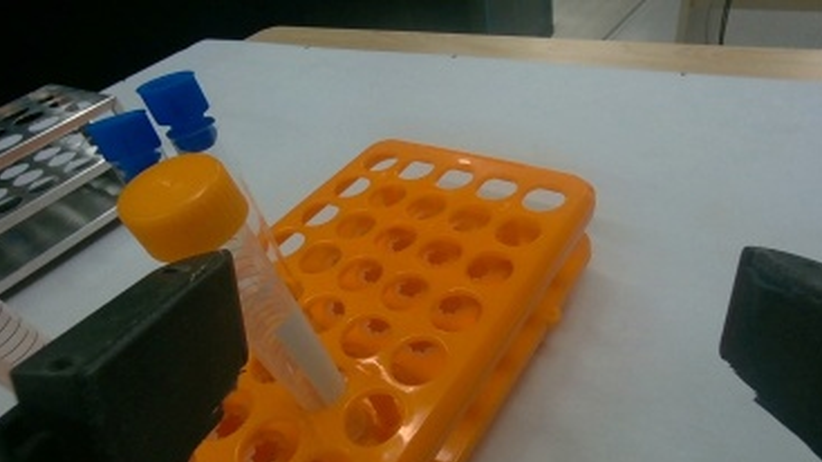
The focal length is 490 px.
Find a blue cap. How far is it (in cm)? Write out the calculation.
Pixel: (173, 95)
Opposite edges: (162, 122), (207, 102)
Size in pixels = sqrt((207 - 162)**2 + (122 - 102)**2) = 49 px
True size ~ 1.4 cm
Depth = focal length * true size / size in pixels = 490 * 1.4 / 49 = 14.0 cm
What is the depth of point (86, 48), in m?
0.777
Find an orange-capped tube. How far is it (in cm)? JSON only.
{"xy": [182, 202], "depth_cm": 8.6}
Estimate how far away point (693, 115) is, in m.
0.314
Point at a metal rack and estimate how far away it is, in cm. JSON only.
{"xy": [48, 185], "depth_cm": 30.3}
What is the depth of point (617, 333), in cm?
20.5
